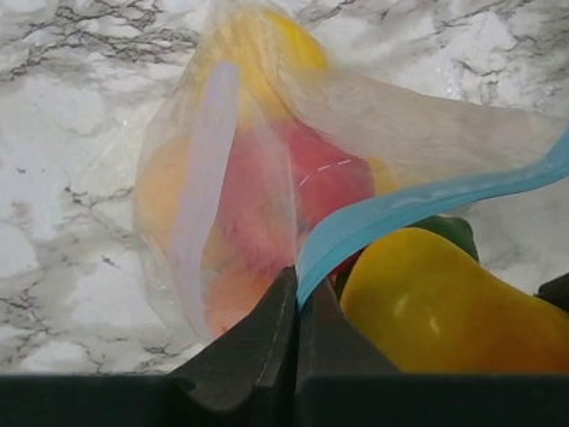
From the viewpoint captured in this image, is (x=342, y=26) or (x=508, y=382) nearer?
(x=508, y=382)

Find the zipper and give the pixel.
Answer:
(494, 178)

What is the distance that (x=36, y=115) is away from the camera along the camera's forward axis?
0.379 meters

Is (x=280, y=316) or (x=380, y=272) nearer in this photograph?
(x=280, y=316)

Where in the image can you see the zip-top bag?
[438,123]

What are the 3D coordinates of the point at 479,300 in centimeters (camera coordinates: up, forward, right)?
(-2.3, 14.2, 5.1)

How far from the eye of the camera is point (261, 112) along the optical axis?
31.0 centimetres

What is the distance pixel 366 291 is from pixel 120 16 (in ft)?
0.988

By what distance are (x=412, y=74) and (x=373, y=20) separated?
0.044m

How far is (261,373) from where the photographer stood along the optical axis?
0.080m

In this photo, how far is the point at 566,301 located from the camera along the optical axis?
0.158m

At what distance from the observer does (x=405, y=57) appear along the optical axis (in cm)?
36.0

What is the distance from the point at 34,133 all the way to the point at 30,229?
0.064 meters

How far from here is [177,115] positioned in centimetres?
36.7

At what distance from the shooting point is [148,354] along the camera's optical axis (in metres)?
0.383

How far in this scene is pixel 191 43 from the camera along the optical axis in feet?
1.212

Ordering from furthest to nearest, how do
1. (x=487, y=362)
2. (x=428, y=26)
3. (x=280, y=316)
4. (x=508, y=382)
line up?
(x=428, y=26)
(x=487, y=362)
(x=280, y=316)
(x=508, y=382)

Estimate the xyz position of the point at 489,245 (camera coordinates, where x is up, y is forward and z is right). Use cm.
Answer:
(-2.1, 36.3, 13.8)

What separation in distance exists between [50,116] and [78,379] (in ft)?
1.246
